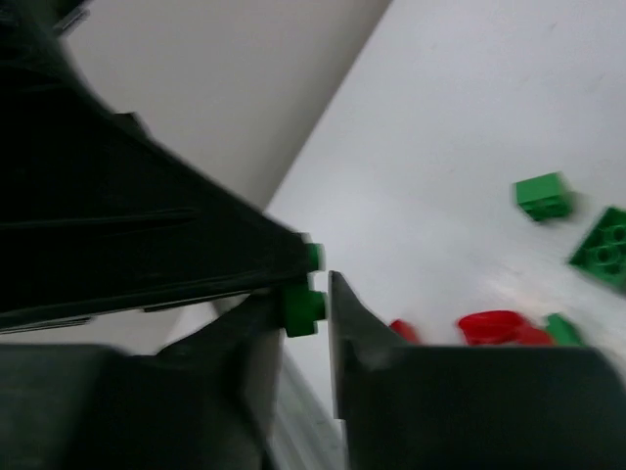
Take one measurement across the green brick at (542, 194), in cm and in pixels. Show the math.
True size ≈ 3.4 cm
Opposite edges: (538, 176), (549, 218)
Apparent size = √((549 - 538)² + (218 - 176)²) = 43 px
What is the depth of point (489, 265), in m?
0.32
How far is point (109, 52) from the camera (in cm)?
51.1
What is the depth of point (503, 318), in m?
0.27
